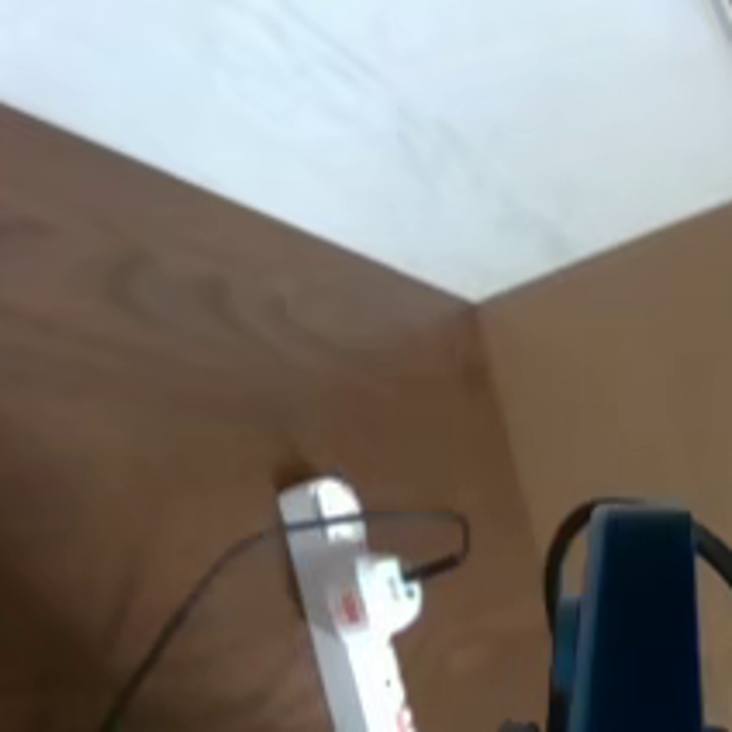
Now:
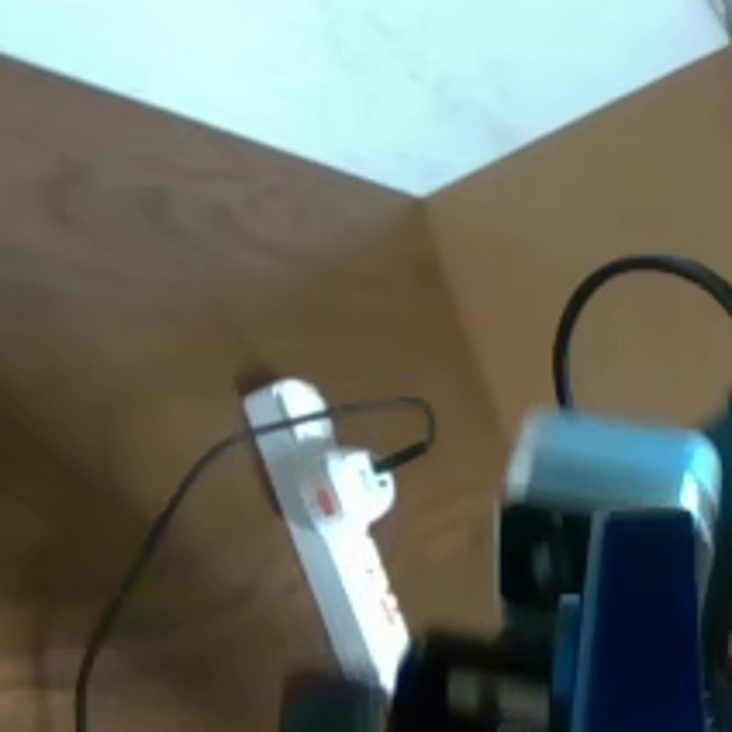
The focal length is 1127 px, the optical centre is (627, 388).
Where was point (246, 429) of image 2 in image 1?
[278, 525]
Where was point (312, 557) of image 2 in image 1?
[331, 664]
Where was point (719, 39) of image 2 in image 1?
out of view
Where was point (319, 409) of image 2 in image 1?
[354, 511]
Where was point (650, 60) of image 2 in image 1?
[714, 187]
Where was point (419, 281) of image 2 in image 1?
[465, 385]
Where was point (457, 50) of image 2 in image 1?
[526, 164]
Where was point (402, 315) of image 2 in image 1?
[444, 419]
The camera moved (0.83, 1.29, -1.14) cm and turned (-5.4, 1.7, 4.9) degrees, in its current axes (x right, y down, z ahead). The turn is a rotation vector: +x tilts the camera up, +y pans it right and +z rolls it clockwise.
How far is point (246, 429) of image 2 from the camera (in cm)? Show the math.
In image 1: (278, 525)
Lens distortion: small
Without the rotation = (278, 525) rotated by (5.4, -1.7, -4.9) degrees = (253, 450)
Parallax in y = 450 − 429 = 21 px
Pixels from centre = 450 − 388 = 62 px
Depth = (focal length × move down − pixels from centre × move ahead) ÷ parallax = (1127 × 1.29 − 62 × (-1.14)) ÷ 21 = (1453.83 − (-70.68)) ÷ 21 = 1524.51 ÷ 21 = 72.6 cm
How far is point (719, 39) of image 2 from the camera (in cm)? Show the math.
In image 1: out of view, so can't triangulate
Depth ≈ 103.1 cm
